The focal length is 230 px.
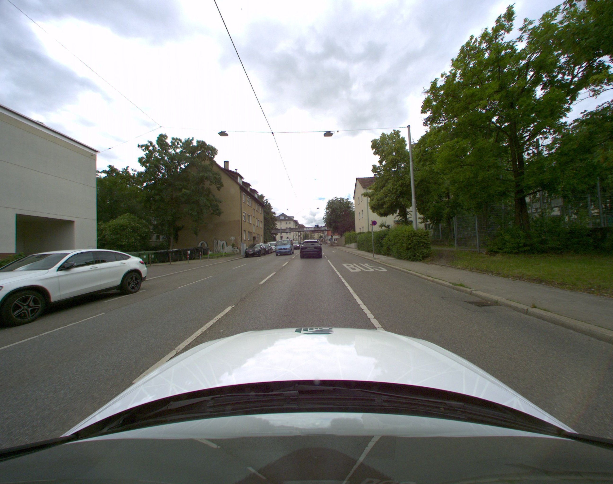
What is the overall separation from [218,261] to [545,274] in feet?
69.6

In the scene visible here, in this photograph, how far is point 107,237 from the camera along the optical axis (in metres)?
26.2

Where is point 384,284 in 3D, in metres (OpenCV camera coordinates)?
(2.46, 1.45, 7.65)

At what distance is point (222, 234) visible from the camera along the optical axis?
3294 cm

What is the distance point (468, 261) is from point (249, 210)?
1306 inches

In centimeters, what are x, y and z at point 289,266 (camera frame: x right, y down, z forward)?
(-133, 158, 1430)

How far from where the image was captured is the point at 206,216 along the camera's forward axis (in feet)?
107

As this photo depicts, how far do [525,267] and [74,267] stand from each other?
13.6 m

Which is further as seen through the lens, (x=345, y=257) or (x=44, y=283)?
(x=345, y=257)

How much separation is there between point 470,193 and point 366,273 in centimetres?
796

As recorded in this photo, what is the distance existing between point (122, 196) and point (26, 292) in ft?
112

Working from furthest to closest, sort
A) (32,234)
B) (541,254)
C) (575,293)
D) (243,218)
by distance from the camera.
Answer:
1. (243,218)
2. (32,234)
3. (541,254)
4. (575,293)

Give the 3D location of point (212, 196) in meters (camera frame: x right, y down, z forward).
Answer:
(-13.28, -5.87, 31.13)

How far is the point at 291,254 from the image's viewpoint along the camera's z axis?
88.9 feet

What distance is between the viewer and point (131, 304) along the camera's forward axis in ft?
20.3

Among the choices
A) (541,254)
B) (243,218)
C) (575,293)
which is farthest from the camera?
(243,218)

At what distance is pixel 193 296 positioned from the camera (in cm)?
676

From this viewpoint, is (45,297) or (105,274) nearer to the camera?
(45,297)

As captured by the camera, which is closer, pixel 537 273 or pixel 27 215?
pixel 537 273

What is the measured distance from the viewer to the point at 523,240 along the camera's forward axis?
1047 centimetres

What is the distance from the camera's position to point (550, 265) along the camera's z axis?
751 centimetres

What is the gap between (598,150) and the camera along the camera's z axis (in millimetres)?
6081

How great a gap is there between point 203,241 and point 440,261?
30.5 metres
